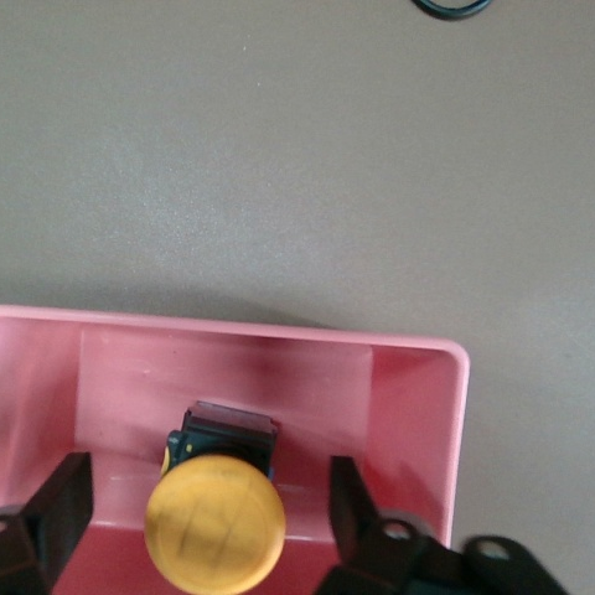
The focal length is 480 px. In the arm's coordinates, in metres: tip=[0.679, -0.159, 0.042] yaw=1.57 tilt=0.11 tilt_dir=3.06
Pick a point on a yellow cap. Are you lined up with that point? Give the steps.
Yellow cap: pixel (213, 532)
Going straight down, the gripper lands at: (214, 474)
Offset right in the picture ~ 0.002 m
Offset up in the picture ~ -0.001 m
Picture right, in the arm's axes = (cos(yaw), sin(yaw)) = (cos(1.57), sin(1.57)) = (0.001, 1.000)
Picture up, in the arm's axes = (-sin(yaw), cos(yaw)) = (-1.000, 0.001)
Move = offset right * picture right + offset up * picture up = 0.002 * (0.001, 1.000) + (-0.001) * (-1.000, 0.001) = (0.001, 0.002) m
Goal = tip + move = (0.679, -0.159) + (0.001, 0.002) = (0.680, -0.157) m
Length of the move = sqrt(0.001**2 + 0.002**2) = 0.002 m
Lined up (within 0.02 m)? 0.002 < 0.02, so yes
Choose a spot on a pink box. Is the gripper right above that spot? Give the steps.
Pink box: pixel (65, 381)
Going straight down, the gripper lands at: (214, 474)
Offset right in the picture ~ -0.061 m
Offset up in the picture ~ 0.028 m
Picture right, in the arm's axes = (cos(yaw), sin(yaw)) = (cos(1.57), sin(1.57)) = (0.001, 1.000)
Picture up, in the arm's axes = (-sin(yaw), cos(yaw)) = (-1.000, 0.001)
Move = offset right * picture right + offset up * picture up = -0.061 * (0.001, 1.000) + 0.028 * (-1.000, 0.001) = (-0.028, -0.061) m
Goal = tip + move = (0.679, -0.159) + (-0.028, -0.061) = (0.651, -0.220) m
Length of the move = sqrt((-0.028)**2 + (-0.061)**2) = 0.067 m
Lined up (within 0.02 m)? 0.067 >= 0.02, so no
